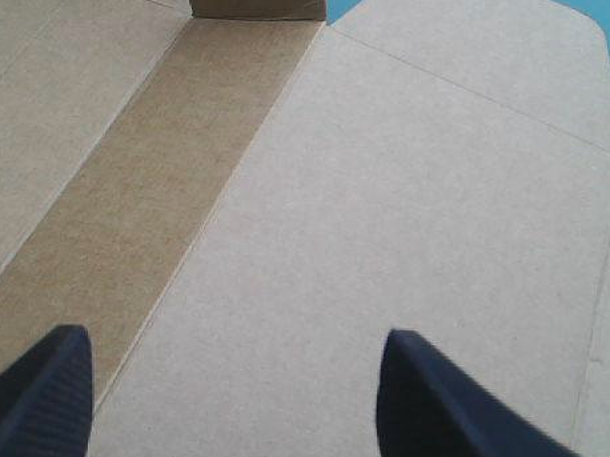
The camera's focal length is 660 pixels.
Operator: Measure the gap from the fingertips to the lid at 416,204. [cm] Just the number.
Robot: 24.8
